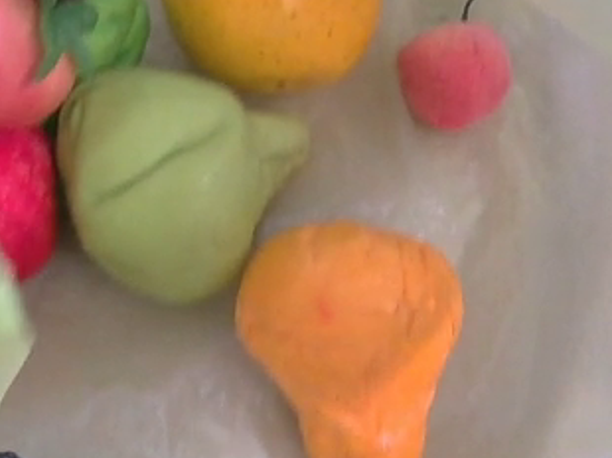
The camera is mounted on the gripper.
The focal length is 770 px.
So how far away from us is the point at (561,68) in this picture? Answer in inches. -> 12.9 in from the camera.
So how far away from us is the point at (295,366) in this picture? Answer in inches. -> 8.5 in from the camera.
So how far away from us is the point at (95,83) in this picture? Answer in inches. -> 8.9 in from the camera.
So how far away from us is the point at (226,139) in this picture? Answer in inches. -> 8.7 in from the camera.
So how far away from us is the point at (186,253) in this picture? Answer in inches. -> 8.6 in from the camera.
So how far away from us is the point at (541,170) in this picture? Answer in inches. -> 12.0 in from the camera.
